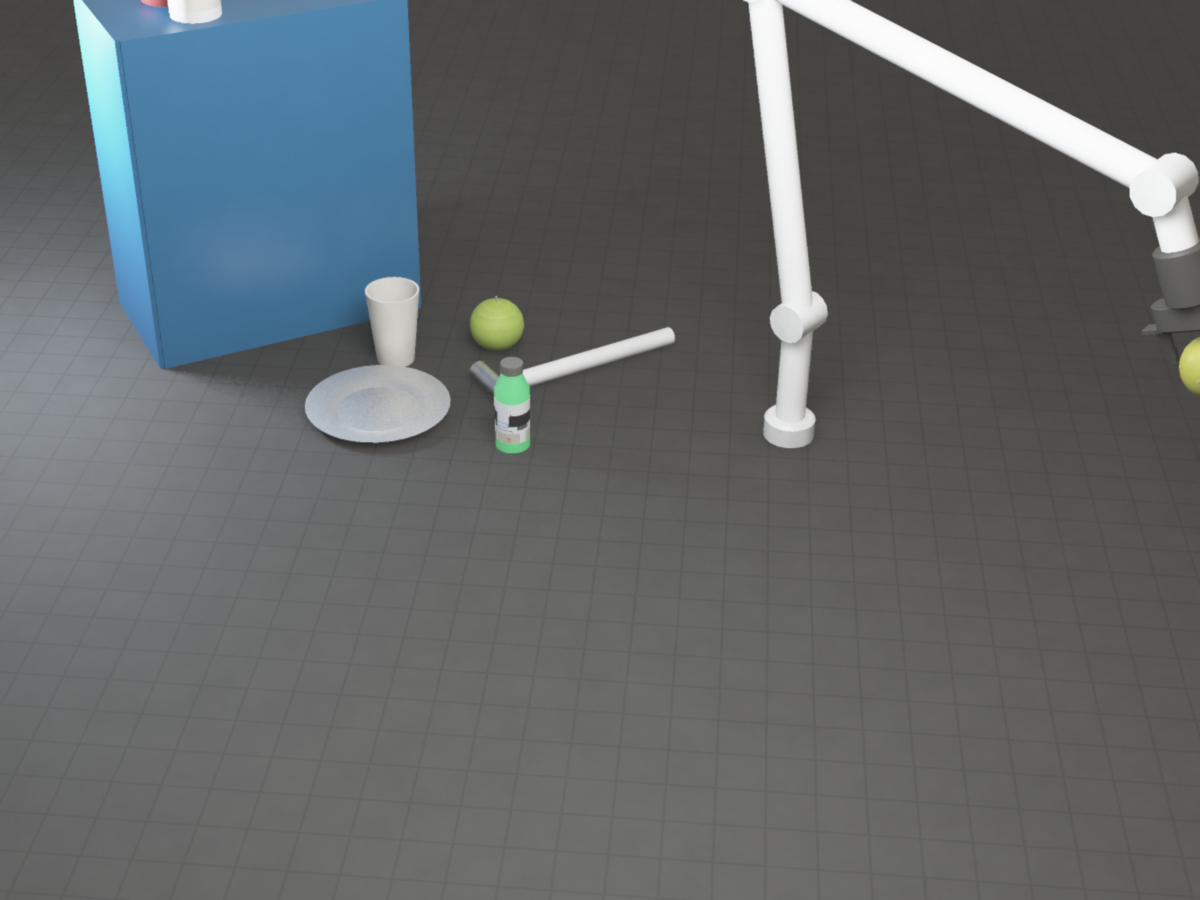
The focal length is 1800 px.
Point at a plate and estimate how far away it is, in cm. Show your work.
Position in the image: (377, 403)
Endpoints: (305, 403), (449, 403)
Size in the image = 449 - 305 = 144 px
Real size: about 19.9 cm
Depth = focal length * real size / size in the image = 1800 * 19.9 / 144 = 248.8 cm
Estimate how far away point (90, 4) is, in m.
2.424
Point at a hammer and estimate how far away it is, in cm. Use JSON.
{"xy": [578, 360], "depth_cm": 258.2}
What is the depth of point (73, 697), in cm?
200.5
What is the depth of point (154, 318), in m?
2.544
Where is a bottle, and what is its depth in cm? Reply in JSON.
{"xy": [512, 407], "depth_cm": 238.2}
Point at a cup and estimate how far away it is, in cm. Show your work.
Position in the image: (393, 319)
Endpoints: (392, 277), (392, 364)
Size in the image = 364 - 277 = 87 px
Real size: about 12.5 cm
Depth = focal length * real size / size in the image = 1800 * 12.5 / 87 = 258.6 cm
